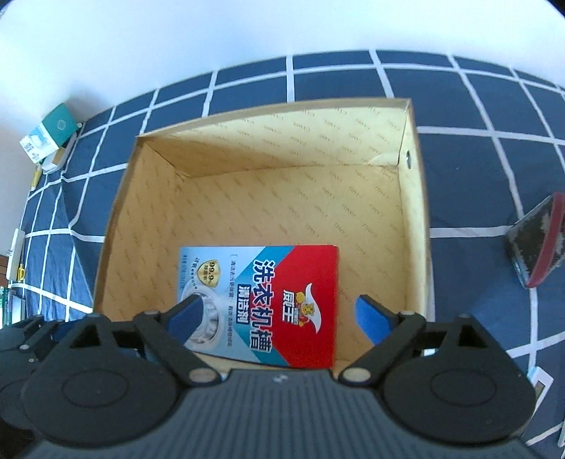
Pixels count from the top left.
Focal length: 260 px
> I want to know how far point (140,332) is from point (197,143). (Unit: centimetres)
Estimated: 26.8 cm.
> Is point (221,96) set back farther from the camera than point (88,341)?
yes
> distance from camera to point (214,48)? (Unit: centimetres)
It's about 39.8 cm away.
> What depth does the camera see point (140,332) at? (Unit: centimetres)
Close to 7.5 cm.
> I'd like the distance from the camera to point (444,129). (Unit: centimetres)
It's about 29.1 cm away.
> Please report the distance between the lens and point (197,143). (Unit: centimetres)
I'd estimate 29.3 cm.
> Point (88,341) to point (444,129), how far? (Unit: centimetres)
Best guess: 41.2 cm.
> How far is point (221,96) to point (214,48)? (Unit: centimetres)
Somewhere around 11.2 cm.
